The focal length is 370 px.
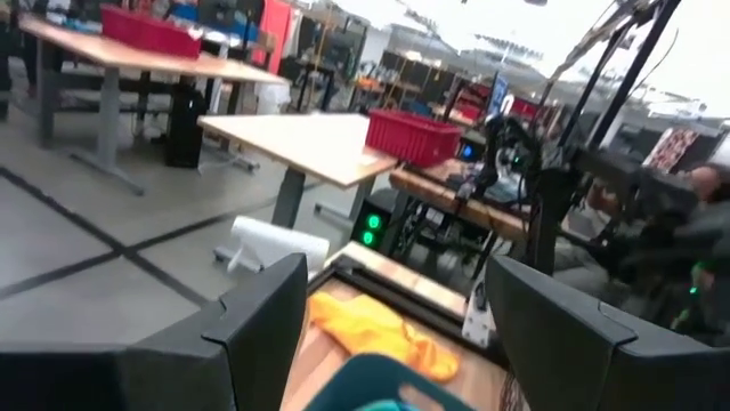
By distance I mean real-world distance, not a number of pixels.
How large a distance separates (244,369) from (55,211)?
265.1cm

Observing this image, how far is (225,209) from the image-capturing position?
272.1cm

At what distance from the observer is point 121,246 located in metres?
1.980

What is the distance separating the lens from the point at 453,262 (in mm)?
2929

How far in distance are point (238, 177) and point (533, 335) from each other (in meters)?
3.485

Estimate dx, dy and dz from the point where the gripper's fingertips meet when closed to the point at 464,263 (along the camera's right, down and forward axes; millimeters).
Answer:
(771, 421, 2858)

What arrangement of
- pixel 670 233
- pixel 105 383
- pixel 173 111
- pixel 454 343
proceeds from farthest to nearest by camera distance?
pixel 173 111
pixel 454 343
pixel 670 233
pixel 105 383

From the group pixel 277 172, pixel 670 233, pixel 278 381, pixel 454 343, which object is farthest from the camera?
pixel 277 172

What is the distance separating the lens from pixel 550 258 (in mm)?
667

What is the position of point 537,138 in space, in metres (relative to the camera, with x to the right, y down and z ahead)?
(0.342, -0.140, 0.739)

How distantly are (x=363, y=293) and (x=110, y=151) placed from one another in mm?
2649

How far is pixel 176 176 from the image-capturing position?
2.957 meters

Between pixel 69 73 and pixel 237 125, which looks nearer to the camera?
pixel 237 125

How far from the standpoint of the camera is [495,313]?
100mm

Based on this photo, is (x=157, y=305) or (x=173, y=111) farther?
(x=173, y=111)

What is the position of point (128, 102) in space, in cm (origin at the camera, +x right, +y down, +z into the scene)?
(-206.9, -91.7, 316.5)

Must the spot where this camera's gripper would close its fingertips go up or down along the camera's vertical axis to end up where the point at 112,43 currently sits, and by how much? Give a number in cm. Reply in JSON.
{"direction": "up", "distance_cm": 110.6}

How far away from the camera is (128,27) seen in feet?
8.053

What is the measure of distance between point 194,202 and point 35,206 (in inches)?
34.05

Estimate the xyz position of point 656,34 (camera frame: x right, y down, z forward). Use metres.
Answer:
(1.095, -0.657, 1.384)

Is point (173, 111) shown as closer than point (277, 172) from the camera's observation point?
Yes

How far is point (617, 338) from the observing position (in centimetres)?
6.1

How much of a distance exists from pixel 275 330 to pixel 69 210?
2.659 meters

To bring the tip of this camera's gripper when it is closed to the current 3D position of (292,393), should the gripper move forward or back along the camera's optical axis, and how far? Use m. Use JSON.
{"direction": "forward", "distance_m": 0.394}

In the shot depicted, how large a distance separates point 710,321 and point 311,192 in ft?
10.434

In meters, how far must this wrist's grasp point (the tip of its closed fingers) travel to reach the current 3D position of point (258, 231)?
0.229

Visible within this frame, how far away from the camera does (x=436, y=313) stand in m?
0.759
